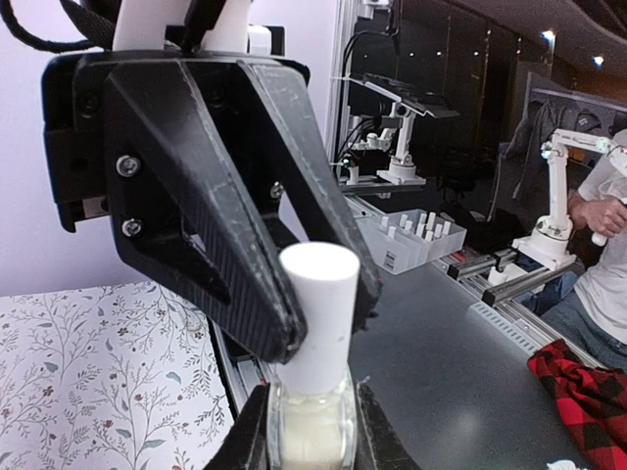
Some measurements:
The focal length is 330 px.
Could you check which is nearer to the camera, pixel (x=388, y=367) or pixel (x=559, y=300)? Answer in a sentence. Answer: Comparing pixel (x=388, y=367) and pixel (x=559, y=300), the smaller distance from the camera belongs to pixel (x=388, y=367).
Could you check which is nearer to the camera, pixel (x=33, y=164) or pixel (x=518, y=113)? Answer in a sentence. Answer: Comparing pixel (x=33, y=164) and pixel (x=518, y=113), the smaller distance from the camera belongs to pixel (x=33, y=164).
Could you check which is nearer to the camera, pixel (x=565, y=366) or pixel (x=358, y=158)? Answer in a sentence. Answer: Comparing pixel (x=565, y=366) and pixel (x=358, y=158), the smaller distance from the camera belongs to pixel (x=565, y=366).
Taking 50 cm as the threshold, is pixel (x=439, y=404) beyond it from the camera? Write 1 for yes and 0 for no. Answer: 0
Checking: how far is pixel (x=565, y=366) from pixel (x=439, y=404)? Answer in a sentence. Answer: The vector from pixel (x=565, y=366) to pixel (x=439, y=404) has a length of 24.1 cm.
